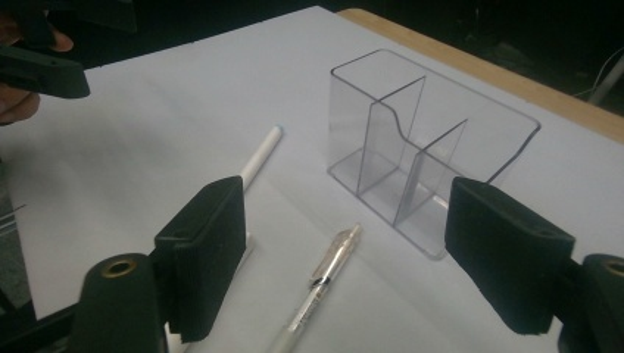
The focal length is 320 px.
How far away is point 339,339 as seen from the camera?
0.20 meters

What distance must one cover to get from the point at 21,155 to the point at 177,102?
0.508ft

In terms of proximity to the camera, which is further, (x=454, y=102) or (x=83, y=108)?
(x=83, y=108)

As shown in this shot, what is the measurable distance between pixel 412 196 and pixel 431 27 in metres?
1.59

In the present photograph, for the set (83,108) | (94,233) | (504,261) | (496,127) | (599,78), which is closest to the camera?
(504,261)

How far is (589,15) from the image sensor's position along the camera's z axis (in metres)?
1.36

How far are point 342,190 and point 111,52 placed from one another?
1.539ft

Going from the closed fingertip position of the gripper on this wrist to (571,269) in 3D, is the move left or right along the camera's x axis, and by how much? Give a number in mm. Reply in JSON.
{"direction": "right", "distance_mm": 43}

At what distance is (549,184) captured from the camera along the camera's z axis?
0.29 meters

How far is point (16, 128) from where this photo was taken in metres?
0.33

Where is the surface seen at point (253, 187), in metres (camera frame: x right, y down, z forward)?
(-0.052, 0.010, 0.285)

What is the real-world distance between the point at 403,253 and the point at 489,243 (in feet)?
0.56

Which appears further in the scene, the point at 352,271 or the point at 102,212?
the point at 102,212

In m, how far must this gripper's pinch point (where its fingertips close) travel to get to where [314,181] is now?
0.18

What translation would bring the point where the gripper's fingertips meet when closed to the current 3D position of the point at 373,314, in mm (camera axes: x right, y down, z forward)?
(31, 85, 99)

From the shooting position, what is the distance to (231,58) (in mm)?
449

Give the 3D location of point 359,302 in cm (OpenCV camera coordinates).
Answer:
(3.2, 8.6, 21.6)

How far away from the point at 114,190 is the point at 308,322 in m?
0.20

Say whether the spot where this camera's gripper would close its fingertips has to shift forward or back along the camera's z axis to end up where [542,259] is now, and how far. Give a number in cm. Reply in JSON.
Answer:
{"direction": "back", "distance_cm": 4.8}

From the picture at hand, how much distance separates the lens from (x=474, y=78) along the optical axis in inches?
16.61

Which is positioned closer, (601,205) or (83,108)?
(601,205)

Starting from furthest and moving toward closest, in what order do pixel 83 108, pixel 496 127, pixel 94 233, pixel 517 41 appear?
pixel 517 41
pixel 83 108
pixel 94 233
pixel 496 127

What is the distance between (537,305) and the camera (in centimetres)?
6.6

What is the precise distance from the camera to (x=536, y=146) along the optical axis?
13.03 inches

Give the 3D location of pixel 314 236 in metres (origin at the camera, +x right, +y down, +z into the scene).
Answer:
(0.001, 0.047, 0.252)

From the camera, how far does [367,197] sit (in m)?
0.27

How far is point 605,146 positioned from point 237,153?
382 mm
